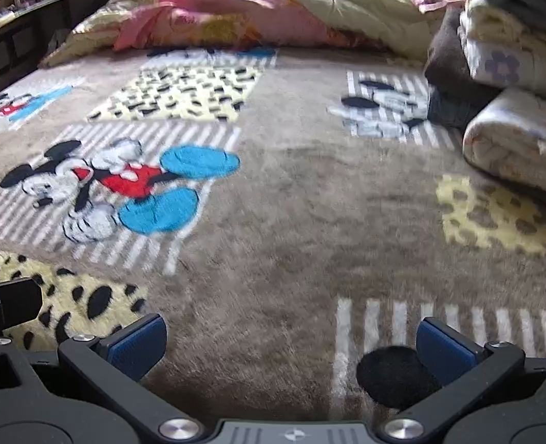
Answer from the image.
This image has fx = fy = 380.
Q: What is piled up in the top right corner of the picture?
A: Folded blankets or other fabrics
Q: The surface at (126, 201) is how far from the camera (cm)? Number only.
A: 43.8
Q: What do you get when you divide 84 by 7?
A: Twelve
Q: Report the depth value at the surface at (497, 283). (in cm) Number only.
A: 31.0
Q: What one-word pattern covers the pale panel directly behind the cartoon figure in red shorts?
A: Stripes
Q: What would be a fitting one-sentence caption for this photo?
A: A robot gripper faces a bed spread with a cartoon-print blanket.
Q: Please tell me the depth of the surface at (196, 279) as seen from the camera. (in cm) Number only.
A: 34.6
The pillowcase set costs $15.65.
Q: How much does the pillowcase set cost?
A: The pillowcase set costs $15.65.
